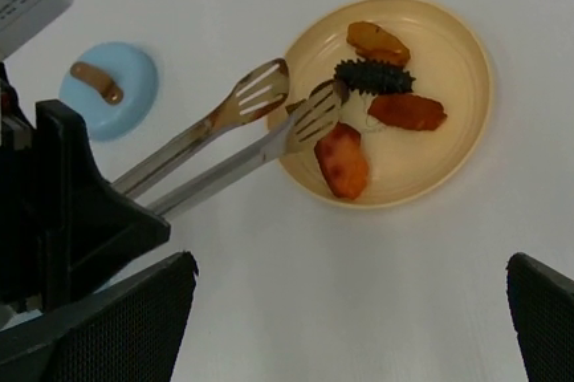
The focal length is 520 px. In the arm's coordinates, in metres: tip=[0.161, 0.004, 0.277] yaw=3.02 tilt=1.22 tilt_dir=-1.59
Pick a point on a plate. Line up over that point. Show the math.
Plate: pixel (410, 163)
Going straight down, the gripper lands at: (444, 327)
Error right in the image: about -0.021 m
Error up in the image: about 0.134 m
Image right, in the arm's axes = (cos(yaw), sin(yaw)) = (cos(3.02), sin(3.02)) = (-0.993, 0.121)
Image up, in the arm's axes = (-sin(yaw), cos(yaw)) = (-0.121, -0.993)
Move = error right * image right + error up * image up = -0.021 * (-0.993, 0.121) + 0.134 * (-0.121, -0.993) = (0.005, -0.136) m
Goal = tip + move = (0.161, 0.004) + (0.005, -0.136) = (0.166, -0.132) m
Length of the move = sqrt(0.005^2 + (-0.136)^2) = 0.136 m
Lined up already (within 0.02 m)? 0.136 >= 0.02, so no
